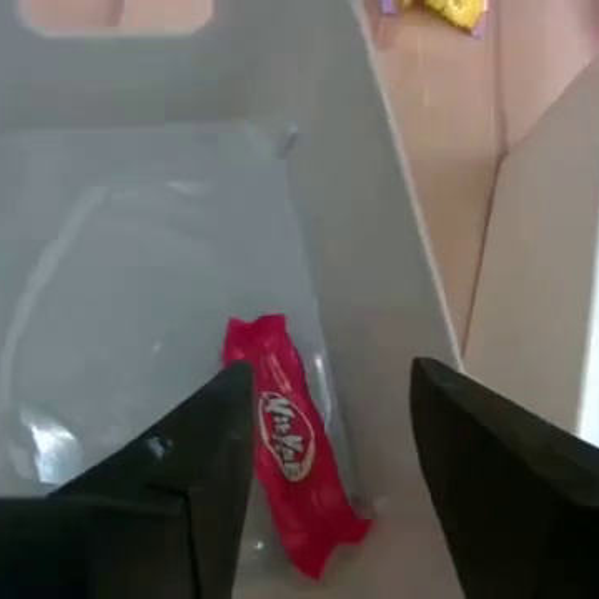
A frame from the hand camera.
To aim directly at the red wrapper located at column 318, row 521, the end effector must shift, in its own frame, down.
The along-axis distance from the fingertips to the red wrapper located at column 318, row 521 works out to 0.045m.
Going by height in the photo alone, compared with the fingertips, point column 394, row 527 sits lower.
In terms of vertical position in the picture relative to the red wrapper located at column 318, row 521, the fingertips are further up.
